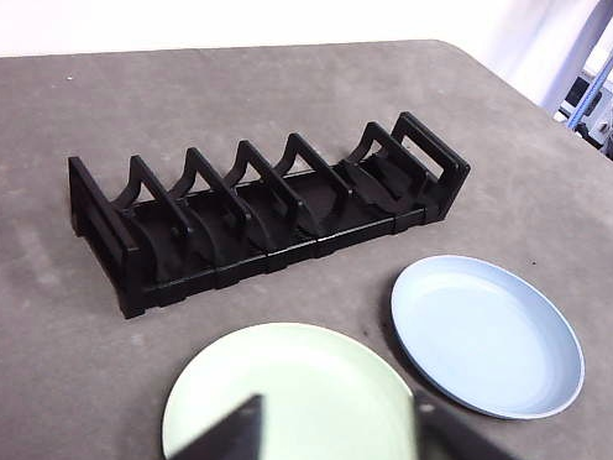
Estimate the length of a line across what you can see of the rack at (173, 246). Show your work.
Real size: about 40.3 cm
Edge pixels: (86, 239), (459, 189)
Apparent size = sqrt((459 - 86)^2 + (239 - 189)^2) = 376 px
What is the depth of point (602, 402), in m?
0.552
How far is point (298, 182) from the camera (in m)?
0.625
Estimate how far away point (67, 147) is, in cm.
58.6
